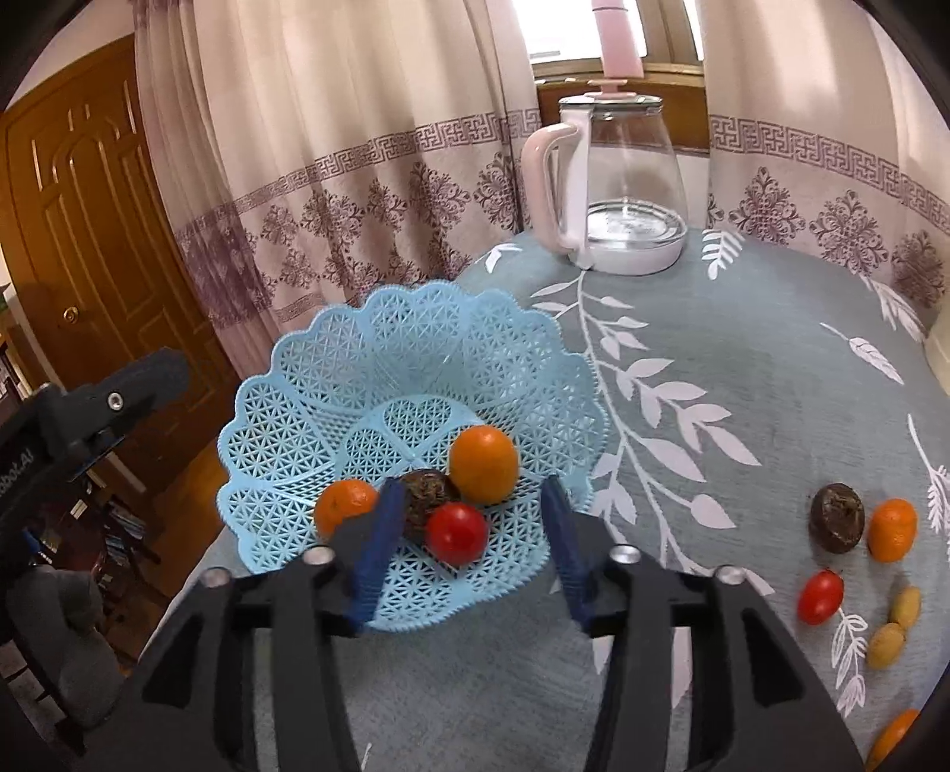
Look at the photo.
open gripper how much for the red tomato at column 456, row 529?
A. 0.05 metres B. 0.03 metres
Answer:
B.
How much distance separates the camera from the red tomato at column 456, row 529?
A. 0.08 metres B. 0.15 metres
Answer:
B.
